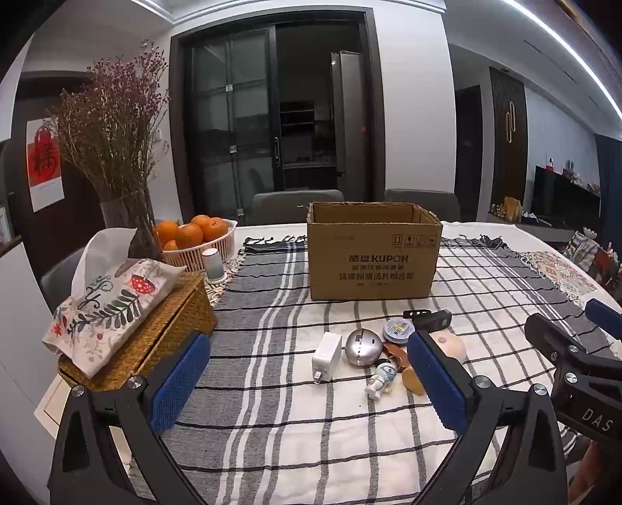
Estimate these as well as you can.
Q: Which is nearest the camera out of the surface at [240, 142] and the surface at [187, 374]?
A: the surface at [187, 374]
Q: does the surface at [407, 73] sit further than 200 centimetres away from the lens
Answer yes or no.
A: no
Q: Camera-to-surface at [352, 433] range?
A: around 21.1 centimetres
Q: What's the range from the camera to the surface at [337, 308]?
A: around 41.8 centimetres
Q: Where along the depth axis is the surface at [181, 112], counting from the camera?
A: around 137.8 centimetres
Q: What's the distance from my viewpoint to the surface at [310, 117]?
A: around 245.8 centimetres
Q: What is the direct line distance between the surface at [310, 117] and the surface at [187, 374]?
A: around 297.4 centimetres
Q: The surface at [240, 142] to the surface at [352, 433], how far?
A: around 181.4 centimetres
